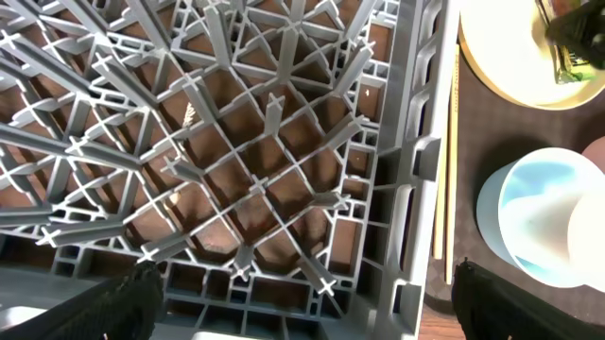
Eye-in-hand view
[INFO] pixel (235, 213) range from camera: 0.27m.
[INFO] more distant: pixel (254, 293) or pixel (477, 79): Pixel (477, 79).
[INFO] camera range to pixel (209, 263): 0.25m.
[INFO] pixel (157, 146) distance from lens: 0.25m.
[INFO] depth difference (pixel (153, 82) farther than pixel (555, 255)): 0.05m.
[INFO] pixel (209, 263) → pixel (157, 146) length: 0.11m.
